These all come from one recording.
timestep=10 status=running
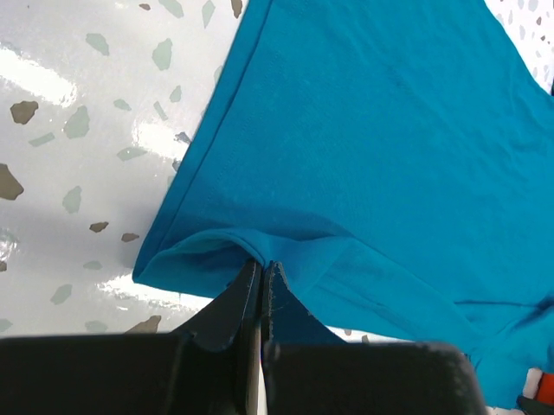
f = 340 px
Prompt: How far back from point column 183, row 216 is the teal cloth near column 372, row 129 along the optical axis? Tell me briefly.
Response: Roughly 66 millimetres farther from the camera.

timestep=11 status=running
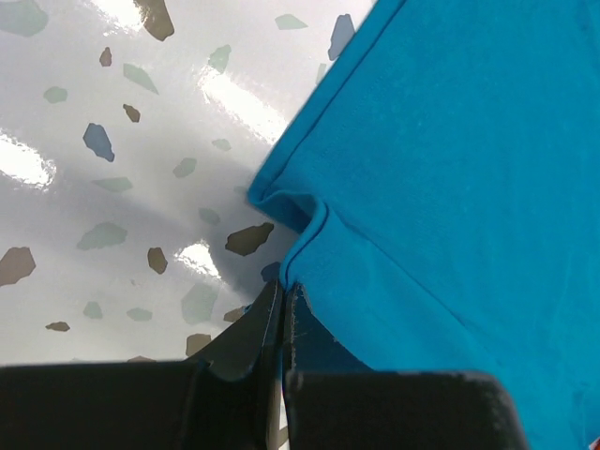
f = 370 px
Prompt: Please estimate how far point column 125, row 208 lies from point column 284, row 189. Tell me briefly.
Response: ~74 millimetres

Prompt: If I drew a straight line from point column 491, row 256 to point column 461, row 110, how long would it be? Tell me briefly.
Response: Roughly 118 millimetres in a straight line.

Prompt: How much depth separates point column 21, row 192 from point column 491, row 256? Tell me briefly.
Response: 134 millimetres behind.

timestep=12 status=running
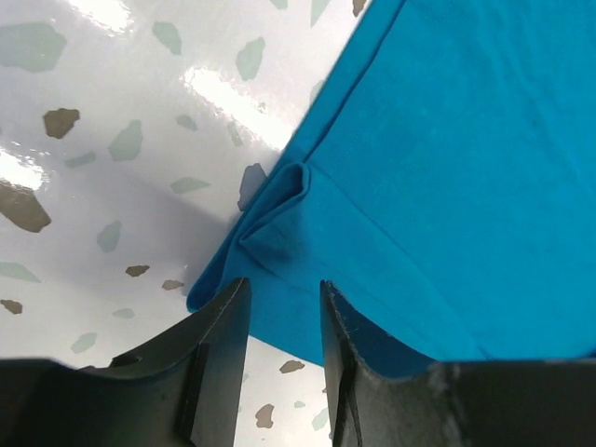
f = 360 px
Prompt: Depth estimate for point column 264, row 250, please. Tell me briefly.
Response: Roughly 172 millimetres.

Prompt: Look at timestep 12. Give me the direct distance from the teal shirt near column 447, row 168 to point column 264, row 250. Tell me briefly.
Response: approx 115 millimetres

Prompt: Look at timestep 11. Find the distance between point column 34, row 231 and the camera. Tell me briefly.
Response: Roughly 147 millimetres from the viewpoint.

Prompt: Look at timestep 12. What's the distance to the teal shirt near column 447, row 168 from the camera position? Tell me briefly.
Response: 206 millimetres.

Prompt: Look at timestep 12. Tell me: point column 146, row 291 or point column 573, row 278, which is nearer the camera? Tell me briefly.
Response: Going with point column 146, row 291.

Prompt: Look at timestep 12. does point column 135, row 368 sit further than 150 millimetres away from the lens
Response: No.

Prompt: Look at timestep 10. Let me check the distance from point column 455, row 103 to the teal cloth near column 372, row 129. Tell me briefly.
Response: Close to 110 millimetres.

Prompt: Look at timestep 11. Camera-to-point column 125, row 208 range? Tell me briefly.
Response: Estimated at 159 millimetres.

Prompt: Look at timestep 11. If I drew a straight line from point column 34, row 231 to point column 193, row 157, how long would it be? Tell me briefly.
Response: Straight line: 71 millimetres.

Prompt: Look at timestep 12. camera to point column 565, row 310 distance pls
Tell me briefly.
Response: About 327 millimetres from the camera.

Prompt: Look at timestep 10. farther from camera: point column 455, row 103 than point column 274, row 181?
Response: Yes.

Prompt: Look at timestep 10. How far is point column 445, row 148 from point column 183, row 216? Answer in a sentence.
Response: I get 249 millimetres.

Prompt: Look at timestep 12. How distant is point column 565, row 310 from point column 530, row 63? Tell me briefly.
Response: Roughly 235 millimetres in a straight line.

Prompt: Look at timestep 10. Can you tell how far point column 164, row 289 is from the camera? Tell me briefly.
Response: 197 millimetres from the camera.

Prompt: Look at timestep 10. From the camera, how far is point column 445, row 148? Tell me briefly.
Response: About 315 millimetres from the camera.

